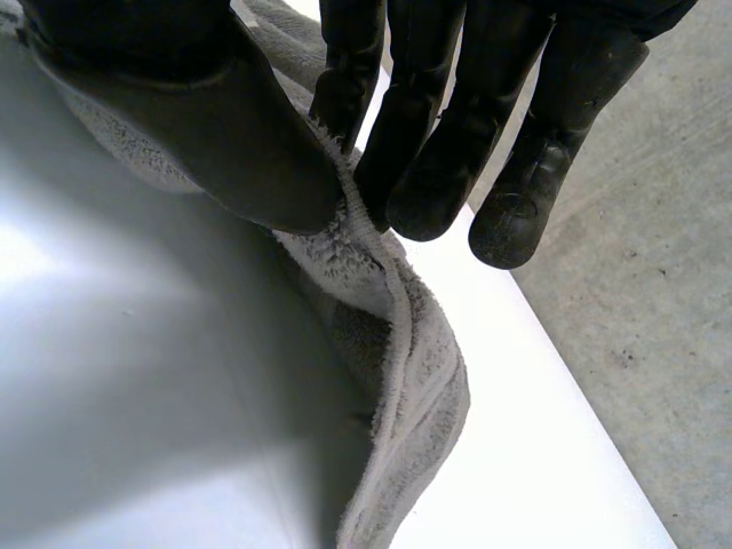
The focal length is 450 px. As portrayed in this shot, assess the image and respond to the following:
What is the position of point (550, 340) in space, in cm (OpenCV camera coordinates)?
(26.9, 9.9, 64.1)

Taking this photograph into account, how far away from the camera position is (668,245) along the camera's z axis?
0.563 meters

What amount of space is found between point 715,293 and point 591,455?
0.804 ft

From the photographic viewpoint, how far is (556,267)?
2.110 ft

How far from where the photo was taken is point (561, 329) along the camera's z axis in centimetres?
63.7

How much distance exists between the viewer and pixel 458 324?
498 mm

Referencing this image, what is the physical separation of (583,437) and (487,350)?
0.551 feet

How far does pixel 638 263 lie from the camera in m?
0.582

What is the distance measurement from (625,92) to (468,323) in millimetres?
388

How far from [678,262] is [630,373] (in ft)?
0.503

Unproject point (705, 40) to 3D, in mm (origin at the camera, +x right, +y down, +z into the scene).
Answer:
(421, -282, 548)

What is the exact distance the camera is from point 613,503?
0.490 meters

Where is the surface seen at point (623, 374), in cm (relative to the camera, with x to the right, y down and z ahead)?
(34.5, 13.7, 58.8)

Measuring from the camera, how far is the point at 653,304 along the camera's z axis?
1.874 ft

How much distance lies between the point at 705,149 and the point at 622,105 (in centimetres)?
11.4

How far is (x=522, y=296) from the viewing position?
65.5cm

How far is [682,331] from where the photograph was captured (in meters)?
0.552

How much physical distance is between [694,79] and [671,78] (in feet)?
0.080
